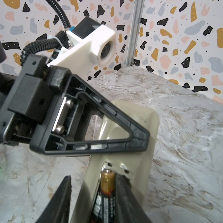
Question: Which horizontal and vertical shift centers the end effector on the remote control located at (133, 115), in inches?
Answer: 1.4 inches to the right, then 1.4 inches up

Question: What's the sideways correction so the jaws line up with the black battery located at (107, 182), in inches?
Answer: 0.5 inches to the right

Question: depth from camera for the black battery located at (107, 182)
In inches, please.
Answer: 3.5 inches

